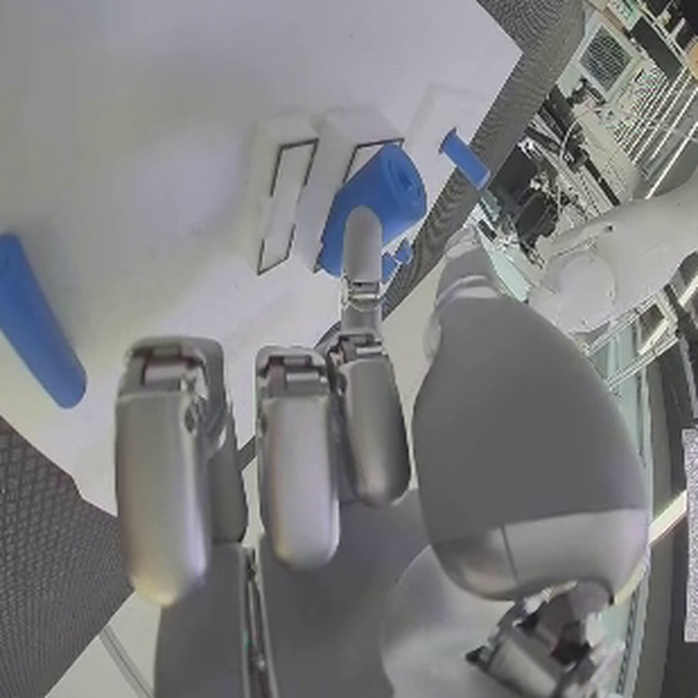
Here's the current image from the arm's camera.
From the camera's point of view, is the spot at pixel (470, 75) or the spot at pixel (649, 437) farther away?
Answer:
spot at pixel (649, 437)
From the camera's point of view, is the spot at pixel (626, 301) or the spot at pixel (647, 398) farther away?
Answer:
spot at pixel (647, 398)
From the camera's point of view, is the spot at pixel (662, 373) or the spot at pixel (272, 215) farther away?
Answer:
spot at pixel (662, 373)
